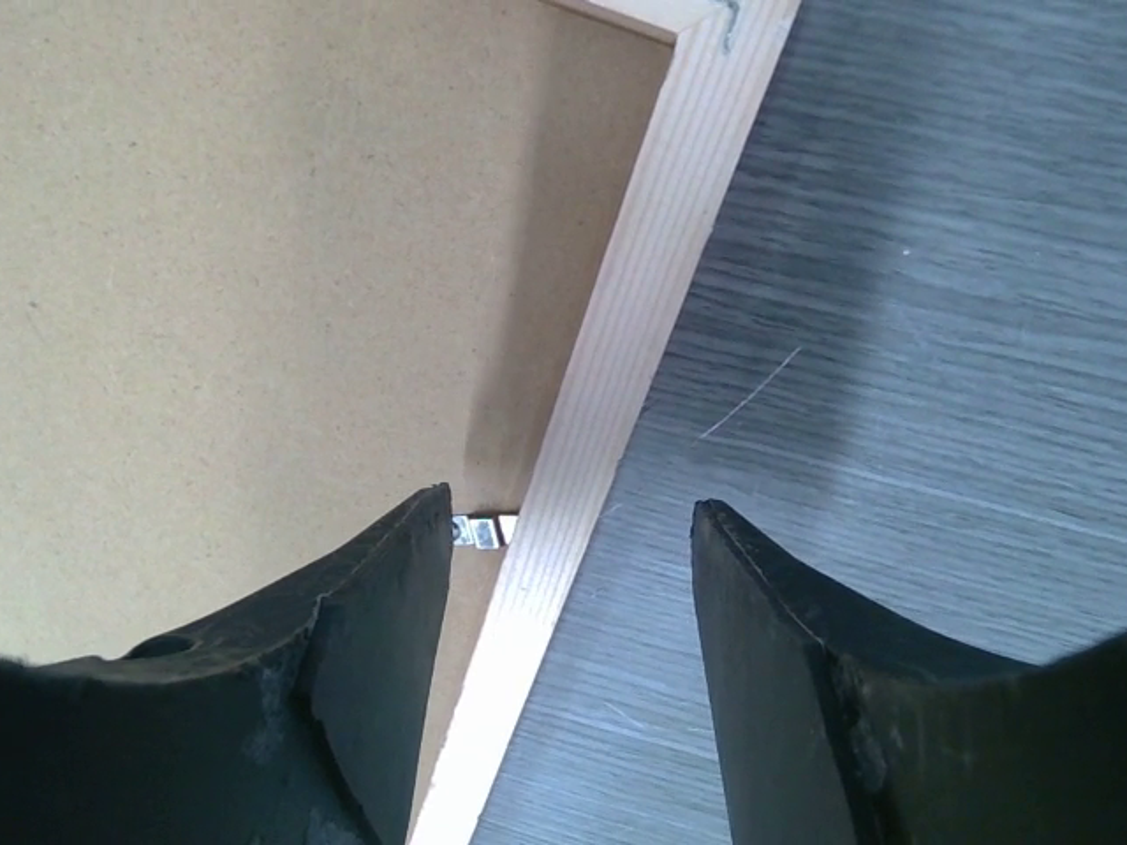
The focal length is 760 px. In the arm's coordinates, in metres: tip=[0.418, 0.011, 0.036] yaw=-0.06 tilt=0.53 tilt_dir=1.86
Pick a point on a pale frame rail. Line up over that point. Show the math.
Pale frame rail: pixel (615, 347)
Where the gripper would land: (582, 471)
Gap right in the picture ≈ 0.006 m
Gap up in the picture ≈ 0.028 m
Picture right, in the arm's axes = (cos(yaw), sin(yaw)) = (cos(-0.06), sin(-0.06)) = (0.998, -0.060)
Picture up, in the arm's axes = (-sin(yaw), cos(yaw)) = (0.060, 0.998)
Move = gap right × picture right + gap up × picture up = 0.006 × (0.998, -0.060) + 0.028 × (0.060, 0.998) = (0.008, 0.028) m
Goal = tip + move = (0.418, 0.011) + (0.008, 0.028) = (0.426, 0.039) m
Distance to move = √(0.008² + 0.028²) = 0.029 m
Lined up already (within 0.02 m)? 0.029 ≥ 0.02, so no
